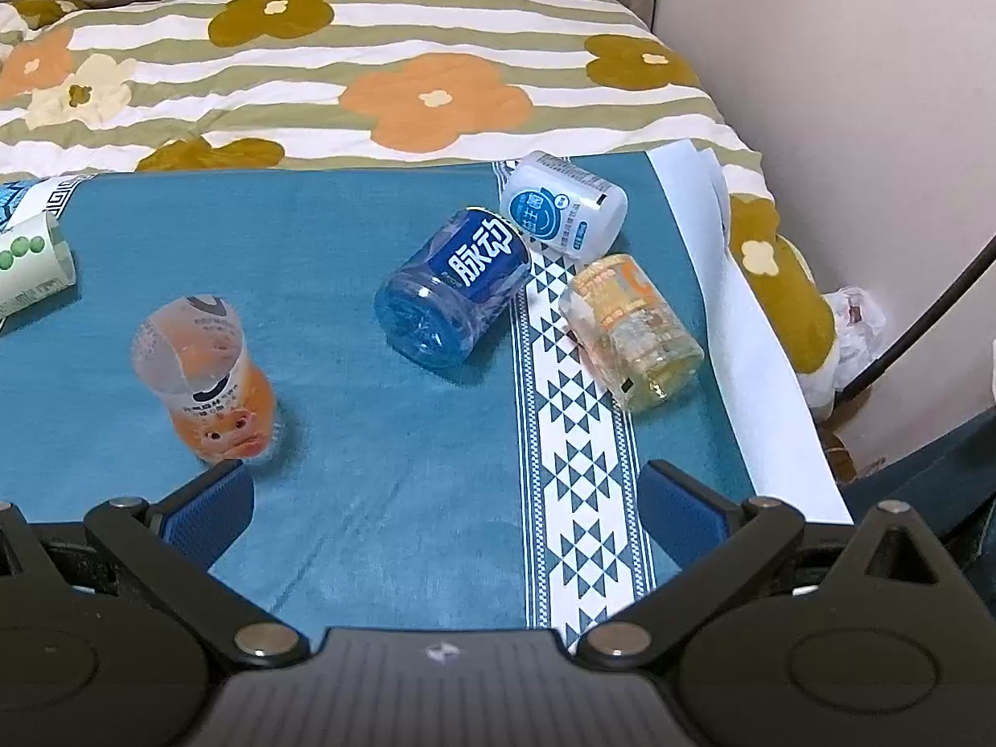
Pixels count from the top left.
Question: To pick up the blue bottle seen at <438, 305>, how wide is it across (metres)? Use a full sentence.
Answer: The width across the blue bottle seen at <438, 305> works out to 0.060 m.

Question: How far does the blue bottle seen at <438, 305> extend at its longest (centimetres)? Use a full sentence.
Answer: The real-world length of the blue bottle seen at <438, 305> comes to approximately 10.3 cm.

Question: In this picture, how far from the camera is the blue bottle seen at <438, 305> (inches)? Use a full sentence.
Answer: Seen from the camera, the blue bottle seen at <438, 305> lies at a depth of 13.0 in.

